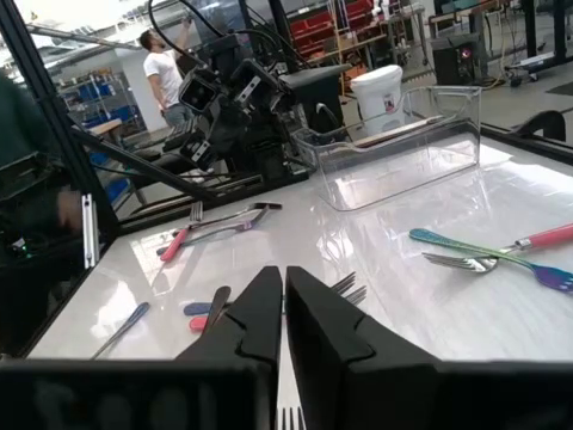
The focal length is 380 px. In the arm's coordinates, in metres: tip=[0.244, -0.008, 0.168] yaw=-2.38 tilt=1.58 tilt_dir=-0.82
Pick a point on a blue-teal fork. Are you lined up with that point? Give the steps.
Blue-teal fork: pixel (565, 281)
Spot straight below the gripper: below the picture
Offset right in the picture ≈ 0.211 m
Offset up in the picture ≈ 0.184 m
Picture right, in the arm's axes = (cos(yaw), sin(yaw)) = (cos(-2.38), sin(-2.38)) = (-0.724, -0.690)
Picture up, in the arm's axes = (-sin(yaw), cos(yaw)) = (0.690, -0.724)
Move = offset right · picture right + offset up · picture up = 0.211 · (-0.724, -0.690) + 0.184 · (0.690, -0.724) = (-0.026, -0.279) m
New position = tip + move = (0.244, -0.008) + (-0.026, -0.279) = (0.218, -0.287) m
Length of the move = √((-0.026)² + (-0.279)²) = 0.280 m
Lined up (within 0.02 m)? 0.280 ≥ 0.02, so no
